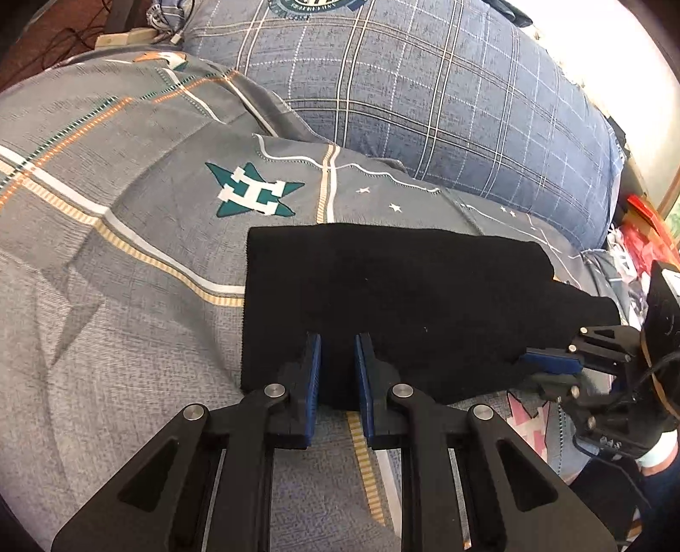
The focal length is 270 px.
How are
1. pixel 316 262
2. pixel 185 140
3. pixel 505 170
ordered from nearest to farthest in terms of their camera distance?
pixel 316 262 < pixel 185 140 < pixel 505 170

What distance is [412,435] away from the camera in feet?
0.20

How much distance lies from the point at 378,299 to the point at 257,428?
0.11 m

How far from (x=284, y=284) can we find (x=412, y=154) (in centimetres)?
36.4

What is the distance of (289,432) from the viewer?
0.209 feet

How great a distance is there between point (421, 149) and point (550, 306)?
0.32 meters

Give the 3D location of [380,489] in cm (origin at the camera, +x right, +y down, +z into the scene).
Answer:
(2.2, 11.3, 10.6)

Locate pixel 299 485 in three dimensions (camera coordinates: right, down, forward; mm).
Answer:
(-18, 98, 95)

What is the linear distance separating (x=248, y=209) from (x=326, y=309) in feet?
0.43

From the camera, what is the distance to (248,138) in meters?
0.26

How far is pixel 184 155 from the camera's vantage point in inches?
6.95

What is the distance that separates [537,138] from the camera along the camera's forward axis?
0.39 m

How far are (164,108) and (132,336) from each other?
0.20 metres

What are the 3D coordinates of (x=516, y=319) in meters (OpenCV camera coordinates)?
(0.143, 0.035, 0.178)

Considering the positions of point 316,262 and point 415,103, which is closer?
point 316,262

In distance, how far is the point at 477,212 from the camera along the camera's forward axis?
0.37 meters

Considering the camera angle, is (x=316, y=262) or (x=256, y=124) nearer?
(x=316, y=262)

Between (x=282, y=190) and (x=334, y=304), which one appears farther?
(x=282, y=190)

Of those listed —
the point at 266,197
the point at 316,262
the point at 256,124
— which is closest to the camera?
the point at 316,262

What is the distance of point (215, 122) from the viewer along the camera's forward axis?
0.22 metres

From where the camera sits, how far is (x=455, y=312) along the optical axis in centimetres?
16.9

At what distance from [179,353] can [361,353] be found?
7.8cm

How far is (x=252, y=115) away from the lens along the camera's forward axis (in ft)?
0.98
